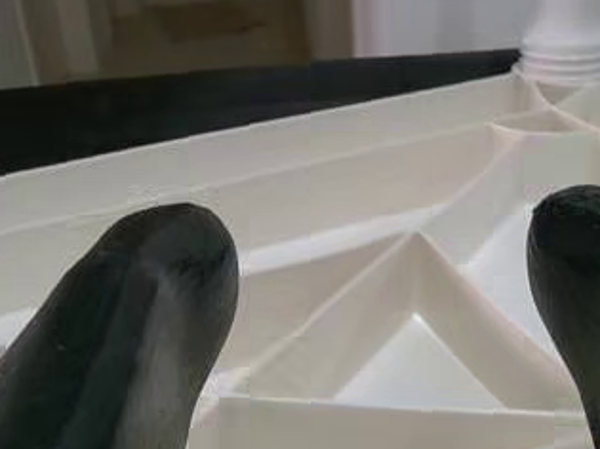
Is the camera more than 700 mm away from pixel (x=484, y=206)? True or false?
False

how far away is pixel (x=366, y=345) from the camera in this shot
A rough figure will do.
225 mm

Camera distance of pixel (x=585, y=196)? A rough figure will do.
96 mm

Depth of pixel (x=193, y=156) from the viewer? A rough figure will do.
319 mm

